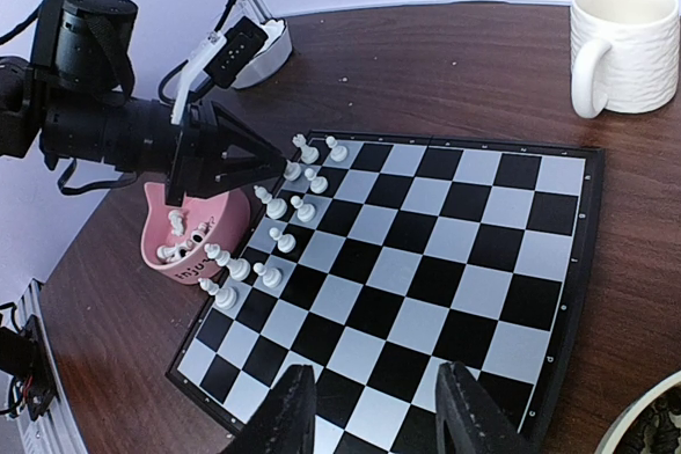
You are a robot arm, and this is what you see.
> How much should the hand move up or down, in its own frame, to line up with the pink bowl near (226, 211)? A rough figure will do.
3 in down.
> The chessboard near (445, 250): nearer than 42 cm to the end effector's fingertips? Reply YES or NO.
YES.
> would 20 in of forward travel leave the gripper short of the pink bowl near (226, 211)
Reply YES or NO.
NO.
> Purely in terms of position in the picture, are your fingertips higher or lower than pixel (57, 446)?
Higher.
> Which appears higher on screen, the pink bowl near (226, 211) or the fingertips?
The pink bowl near (226, 211).
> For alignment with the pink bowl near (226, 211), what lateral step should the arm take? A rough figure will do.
5 in to the left.
